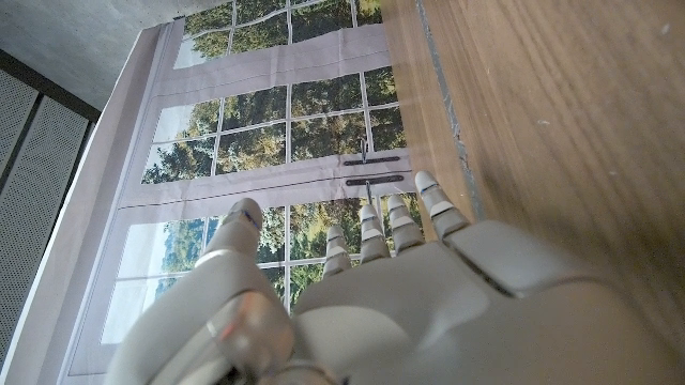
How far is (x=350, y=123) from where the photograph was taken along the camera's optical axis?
581 mm

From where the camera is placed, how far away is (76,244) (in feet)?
1.930

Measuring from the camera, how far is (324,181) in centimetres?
53.4

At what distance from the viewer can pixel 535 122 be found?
13.3 cm

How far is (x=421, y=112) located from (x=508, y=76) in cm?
23.4

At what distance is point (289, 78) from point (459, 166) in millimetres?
563

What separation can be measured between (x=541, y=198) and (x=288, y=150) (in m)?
0.513

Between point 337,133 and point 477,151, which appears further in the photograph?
point 337,133

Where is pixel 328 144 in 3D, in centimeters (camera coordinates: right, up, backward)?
(-2.2, 11.8, -56.7)

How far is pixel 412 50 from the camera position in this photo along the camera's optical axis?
380 mm

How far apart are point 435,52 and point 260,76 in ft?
1.810

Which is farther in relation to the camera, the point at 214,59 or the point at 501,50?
the point at 214,59

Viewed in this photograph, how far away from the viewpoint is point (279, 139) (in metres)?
0.593

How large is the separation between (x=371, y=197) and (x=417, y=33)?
27.6cm

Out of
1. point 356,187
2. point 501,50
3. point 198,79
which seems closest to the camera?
point 501,50

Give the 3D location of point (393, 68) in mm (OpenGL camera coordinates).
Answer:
(138, 296, -590)

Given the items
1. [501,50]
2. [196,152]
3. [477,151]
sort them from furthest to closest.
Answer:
[196,152] > [477,151] > [501,50]

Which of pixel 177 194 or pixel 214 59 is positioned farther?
pixel 214 59

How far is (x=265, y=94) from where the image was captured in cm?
65.5

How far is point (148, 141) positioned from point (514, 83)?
82.8 cm

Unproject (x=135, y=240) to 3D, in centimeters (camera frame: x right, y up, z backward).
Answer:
(-47.6, -8.9, -56.2)

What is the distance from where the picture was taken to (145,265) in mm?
536

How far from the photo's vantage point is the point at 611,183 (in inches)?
3.76
